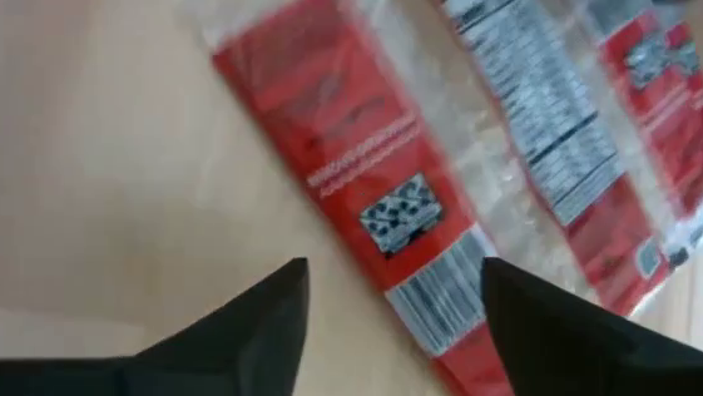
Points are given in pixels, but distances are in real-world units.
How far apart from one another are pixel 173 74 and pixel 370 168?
0.210 ft

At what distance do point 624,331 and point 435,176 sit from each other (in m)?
0.09

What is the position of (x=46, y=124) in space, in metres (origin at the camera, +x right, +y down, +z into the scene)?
(-0.074, -0.018, 0.099)

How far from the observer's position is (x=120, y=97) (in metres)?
0.11

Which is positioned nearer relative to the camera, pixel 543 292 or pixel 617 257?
pixel 543 292

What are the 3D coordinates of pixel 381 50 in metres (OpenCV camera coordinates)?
(0.011, -0.051, 0.140)

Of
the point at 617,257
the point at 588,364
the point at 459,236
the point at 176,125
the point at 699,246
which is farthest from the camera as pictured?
the point at 699,246

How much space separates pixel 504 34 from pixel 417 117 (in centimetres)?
5.6

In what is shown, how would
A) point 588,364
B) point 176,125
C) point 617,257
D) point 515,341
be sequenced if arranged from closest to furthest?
1. point 588,364
2. point 515,341
3. point 176,125
4. point 617,257

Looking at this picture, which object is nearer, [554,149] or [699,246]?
[554,149]

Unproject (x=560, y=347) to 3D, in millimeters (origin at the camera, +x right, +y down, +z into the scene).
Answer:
(37, 27, 70)

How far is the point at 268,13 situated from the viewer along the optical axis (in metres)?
0.12

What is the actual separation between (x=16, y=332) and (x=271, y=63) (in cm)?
9.4

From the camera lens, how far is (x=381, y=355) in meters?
0.13

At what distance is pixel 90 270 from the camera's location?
0.332 ft

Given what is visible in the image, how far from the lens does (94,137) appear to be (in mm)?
103

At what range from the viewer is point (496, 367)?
0.482 feet

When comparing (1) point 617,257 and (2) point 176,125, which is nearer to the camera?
(2) point 176,125

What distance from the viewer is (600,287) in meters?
0.18

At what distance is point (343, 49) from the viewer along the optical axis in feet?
0.44

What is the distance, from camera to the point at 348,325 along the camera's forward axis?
0.13 metres

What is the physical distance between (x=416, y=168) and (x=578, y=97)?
92 millimetres

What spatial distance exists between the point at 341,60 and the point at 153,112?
0.06 m
